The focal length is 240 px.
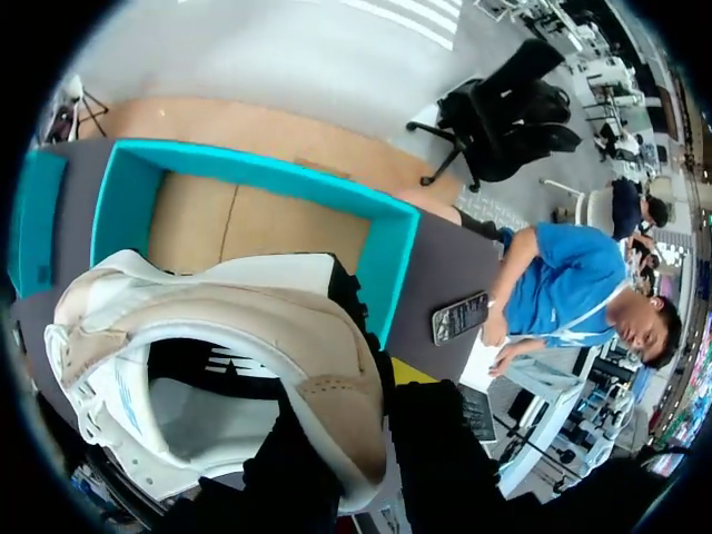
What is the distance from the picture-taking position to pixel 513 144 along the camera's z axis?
2.185 feet

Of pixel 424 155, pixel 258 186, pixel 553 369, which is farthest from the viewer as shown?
pixel 553 369

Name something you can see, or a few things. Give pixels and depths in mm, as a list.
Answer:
- open box (257, 223): 301 mm

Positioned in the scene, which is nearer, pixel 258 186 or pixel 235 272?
pixel 235 272

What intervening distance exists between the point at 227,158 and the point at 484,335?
782mm

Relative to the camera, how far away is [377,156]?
1.11m

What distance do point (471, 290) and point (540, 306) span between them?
369mm

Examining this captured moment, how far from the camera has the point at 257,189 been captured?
29.2cm

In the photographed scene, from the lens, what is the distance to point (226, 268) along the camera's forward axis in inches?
4.23

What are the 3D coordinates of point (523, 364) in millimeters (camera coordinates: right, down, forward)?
(1241, 748, 1533)

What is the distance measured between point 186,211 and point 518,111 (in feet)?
3.28

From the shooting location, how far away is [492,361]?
2.593ft

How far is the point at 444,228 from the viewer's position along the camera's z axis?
0.42 m

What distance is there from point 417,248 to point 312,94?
835 mm

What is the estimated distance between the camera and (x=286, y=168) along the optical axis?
0.19m

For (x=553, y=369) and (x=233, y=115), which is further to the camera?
(x=553, y=369)

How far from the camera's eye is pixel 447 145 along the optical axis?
1.24 metres

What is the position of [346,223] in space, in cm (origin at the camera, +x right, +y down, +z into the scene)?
(-3.9, -7.6, 34.5)
